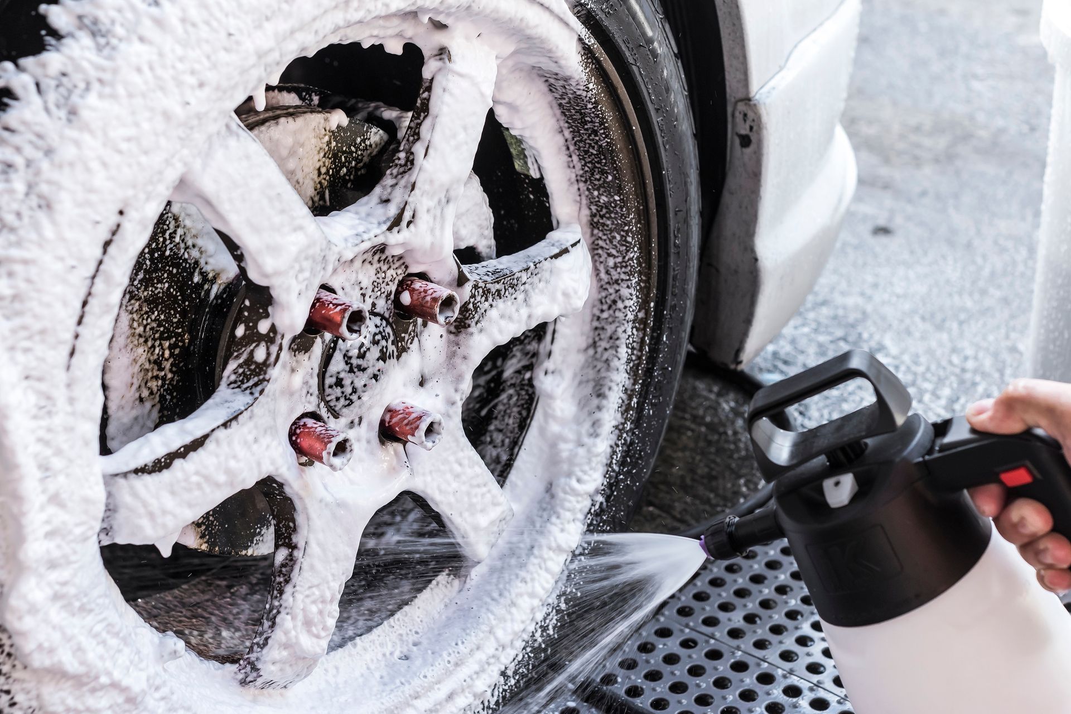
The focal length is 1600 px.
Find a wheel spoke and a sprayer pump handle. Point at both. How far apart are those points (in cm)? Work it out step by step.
Wheel spoke: at (428, 162), depth ≈ 111.0 cm
Sprayer pump handle: at (829, 433), depth ≈ 111.9 cm
Offset across the image ≈ 33.8 cm
Depth offset = 111.9 - 111.0 = 0.9 cm
Total distance = sqrt(offset across the image^2 + depth offset^2) = sqrt(33.8^2 + 0.9^2) = 33.8 cm
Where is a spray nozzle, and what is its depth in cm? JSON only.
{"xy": [740, 534], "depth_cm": 118.2}
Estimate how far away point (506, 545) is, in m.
1.337
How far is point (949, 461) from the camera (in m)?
1.097
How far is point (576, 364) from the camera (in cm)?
134.3
